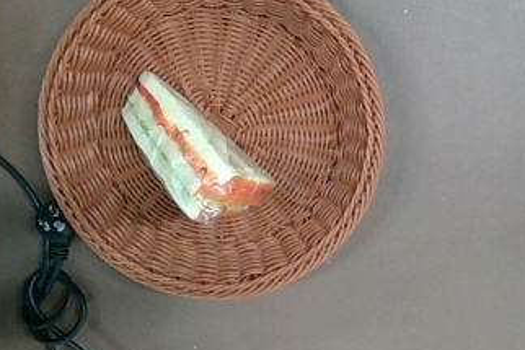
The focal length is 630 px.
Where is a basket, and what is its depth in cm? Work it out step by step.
Pixel: (308, 48)
Endpoints: (38, 127), (383, 127)
Size in the image = 383 - 38 = 345 px
Actual size ≈ 29.2 cm
Distance = focal length × actual size / size in the image = 630 × 29.2 / 345 = 53.3 cm
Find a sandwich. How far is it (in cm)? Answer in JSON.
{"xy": [201, 148], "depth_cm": 49.0}
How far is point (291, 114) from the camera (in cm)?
57.5
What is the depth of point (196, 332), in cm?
63.3
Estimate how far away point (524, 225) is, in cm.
62.5
